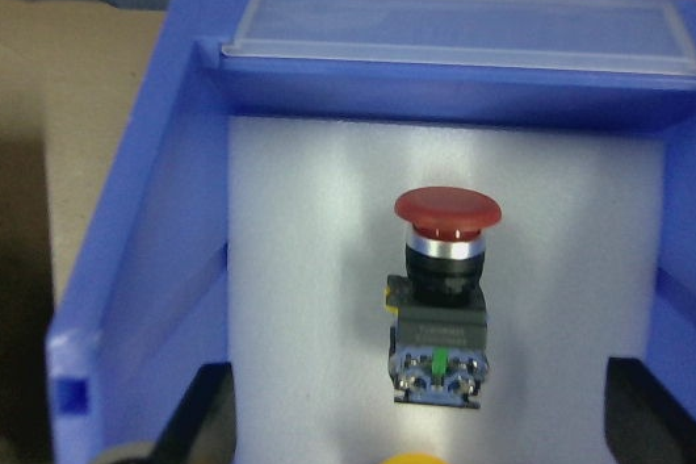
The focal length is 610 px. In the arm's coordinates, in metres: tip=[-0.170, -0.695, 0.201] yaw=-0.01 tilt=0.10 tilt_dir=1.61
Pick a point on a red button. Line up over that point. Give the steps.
Red button: at (445, 288)
Going straight down, the gripper lands at: (407, 320)
Gap right in the picture: about 0.013 m
Gap up in the picture: about 0.010 m
Picture right, in the arm's axes = (cos(yaw), sin(yaw)) = (cos(-0.01), sin(-0.01)) = (1.000, -0.010)
Picture up, in the arm's axes = (-sin(yaw), cos(yaw)) = (0.010, 1.000)
Move = gap right * picture right + gap up * picture up = 0.013 * (1.000, -0.010) + 0.010 * (0.010, 1.000) = (0.013, 0.010) m
New position = tip + move = (-0.170, -0.695) + (0.013, 0.010) = (-0.157, -0.685) m
Length of the move = sqrt(0.013^2 + 0.010^2) = 0.016 m
Already lined up (within 0.02 m)? 0.016 < 0.02, so yes
